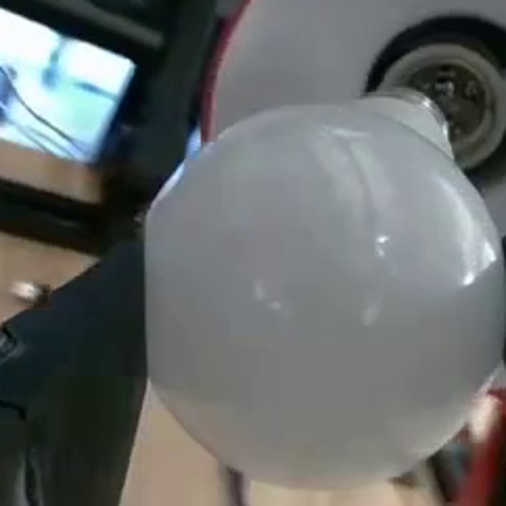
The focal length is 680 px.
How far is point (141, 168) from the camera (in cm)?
71.2
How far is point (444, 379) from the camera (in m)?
0.096
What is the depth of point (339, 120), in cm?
10.6
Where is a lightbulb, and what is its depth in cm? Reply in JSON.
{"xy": [327, 279], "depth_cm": 9.5}
